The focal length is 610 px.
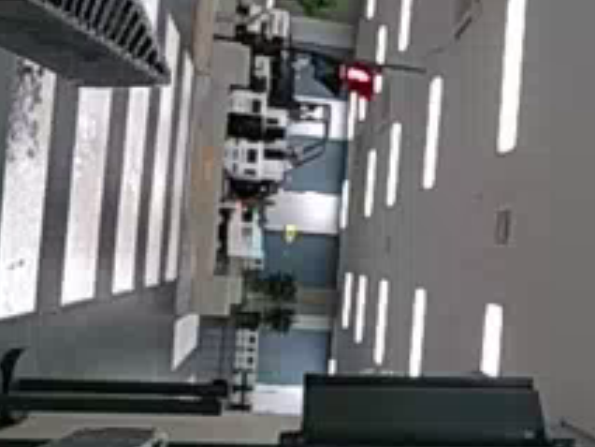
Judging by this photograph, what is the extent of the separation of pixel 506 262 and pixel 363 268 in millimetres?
6441

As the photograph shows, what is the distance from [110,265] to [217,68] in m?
3.472

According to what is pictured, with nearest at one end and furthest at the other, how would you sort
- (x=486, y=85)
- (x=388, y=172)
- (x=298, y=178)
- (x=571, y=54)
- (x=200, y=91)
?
(x=571, y=54)
(x=486, y=85)
(x=200, y=91)
(x=388, y=172)
(x=298, y=178)

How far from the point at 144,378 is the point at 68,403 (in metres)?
2.854

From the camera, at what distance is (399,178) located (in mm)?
8102

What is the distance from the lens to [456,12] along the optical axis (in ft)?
19.548

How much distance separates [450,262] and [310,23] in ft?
26.785

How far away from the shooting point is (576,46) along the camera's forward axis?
3343 millimetres

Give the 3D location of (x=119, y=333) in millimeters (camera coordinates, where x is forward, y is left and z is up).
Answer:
(4203, 1157, -732)

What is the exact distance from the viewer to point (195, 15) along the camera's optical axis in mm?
6392

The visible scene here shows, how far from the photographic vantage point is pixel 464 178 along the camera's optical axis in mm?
5235

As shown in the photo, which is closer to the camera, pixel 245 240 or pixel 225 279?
pixel 225 279

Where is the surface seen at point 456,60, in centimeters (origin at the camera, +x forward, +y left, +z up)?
(584.7, -155.3, 159.1)

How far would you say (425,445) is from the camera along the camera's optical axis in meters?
1.607

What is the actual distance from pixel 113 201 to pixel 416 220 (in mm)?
3974

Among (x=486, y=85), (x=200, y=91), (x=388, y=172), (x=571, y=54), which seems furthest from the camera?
(x=388, y=172)

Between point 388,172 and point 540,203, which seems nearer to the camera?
point 540,203

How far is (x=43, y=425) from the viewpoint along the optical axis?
2.517m

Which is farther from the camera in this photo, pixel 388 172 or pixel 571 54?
pixel 388 172

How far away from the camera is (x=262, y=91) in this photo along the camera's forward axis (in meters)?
9.157

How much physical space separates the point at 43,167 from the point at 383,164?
7.153 metres

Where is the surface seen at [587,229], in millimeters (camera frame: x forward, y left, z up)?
(3018, -1528, -25)

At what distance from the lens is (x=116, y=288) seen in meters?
4.095
